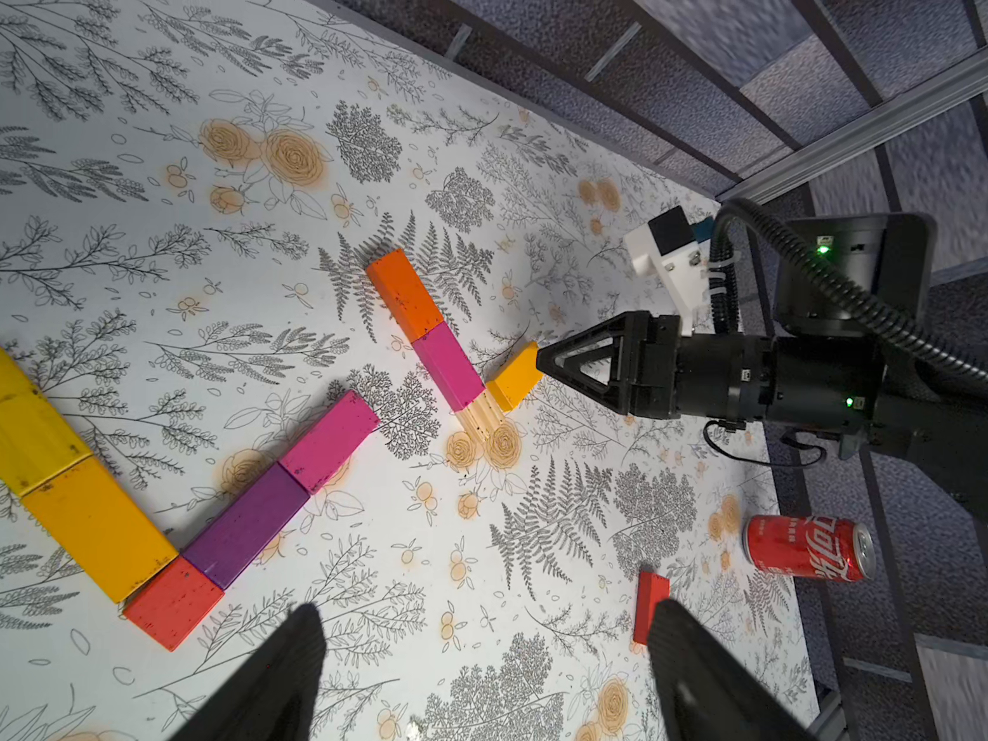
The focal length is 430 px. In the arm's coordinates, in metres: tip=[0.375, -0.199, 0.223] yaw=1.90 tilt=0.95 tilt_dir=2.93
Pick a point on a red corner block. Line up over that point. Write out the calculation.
Red corner block: at (173, 603)
Where the gripper would land: (283, 558)
Gap right in the image ~ -0.051 m
Gap up in the image ~ -0.016 m
Image right, in the arm's axes = (cos(yaw), sin(yaw)) = (cos(1.90), sin(1.90)) = (-0.323, 0.946)
Image up, in the arm's axes = (-sin(yaw), cos(yaw)) = (-0.946, -0.323)
Move = gap right * image right + gap up * image up = -0.051 * (-0.323, 0.946) + (-0.016) * (-0.946, -0.323) = (0.032, -0.043) m
Target = tip + move = (0.375, -0.199) + (0.032, -0.043) = (0.407, -0.242) m
Distance to move = sqrt(0.032**2 + (-0.043)**2) = 0.054 m
Lined up before moving (within 0.02 m)? 0.054 >= 0.02, so no
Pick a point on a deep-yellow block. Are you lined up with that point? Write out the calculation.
Deep-yellow block: at (97, 526)
Where the gripper would land: (283, 558)
Gap right in the image ~ -0.086 m
Gap up in the image ~ 0.017 m
Image right, in the arm's axes = (cos(yaw), sin(yaw)) = (cos(1.90), sin(1.90)) = (-0.323, 0.946)
Image up, in the arm's axes = (-sin(yaw), cos(yaw)) = (-0.946, -0.323)
Move = gap right * image right + gap up * image up = -0.086 * (-0.323, 0.946) + 0.017 * (-0.946, -0.323) = (0.012, -0.087) m
Target = tip + move = (0.375, -0.199) + (0.012, -0.087) = (0.387, -0.286) m
Distance to move = sqrt(0.012**2 + (-0.087)**2) = 0.088 m
Lined up (within 0.02 m)? 0.088 >= 0.02, so no
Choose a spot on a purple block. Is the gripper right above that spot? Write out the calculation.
Purple block: at (246, 523)
Where the gripper would land: (283, 558)
Gap right in the image ~ -0.025 m
Gap up in the image ~ 0.018 m
Image right, in the arm's axes = (cos(yaw), sin(yaw)) = (cos(1.90), sin(1.90)) = (-0.323, 0.946)
Image up, in the arm's axes = (-sin(yaw), cos(yaw)) = (-0.946, -0.323)
Move = gap right * image right + gap up * image up = -0.025 * (-0.323, 0.946) + 0.018 * (-0.946, -0.323) = (-0.009, -0.029) m
Target = tip + move = (0.375, -0.199) + (-0.009, -0.029) = (0.366, -0.228) m
Distance to move = sqrt((-0.009)**2 + (-0.029)**2) = 0.030 m
Lined up (within 0.02 m)? 0.030 >= 0.02, so no
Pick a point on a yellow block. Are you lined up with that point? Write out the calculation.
Yellow block: at (2, 419)
Where the gripper would land: (283, 558)
Gap right in the image ~ -0.126 m
Gap up in the image ~ 0.060 m
Image right, in the arm's axes = (cos(yaw), sin(yaw)) = (cos(1.90), sin(1.90)) = (-0.323, 0.946)
Image up, in the arm's axes = (-sin(yaw), cos(yaw)) = (-0.946, -0.323)
Move = gap right * image right + gap up * image up = -0.126 * (-0.323, 0.946) + 0.060 * (-0.946, -0.323) = (-0.016, -0.139) m
Target = tip + move = (0.375, -0.199) + (-0.016, -0.139) = (0.359, -0.338) m
Distance to move = sqrt((-0.016)**2 + (-0.139)**2) = 0.140 m
Lined up (within 0.02 m)? 0.140 >= 0.02, so no
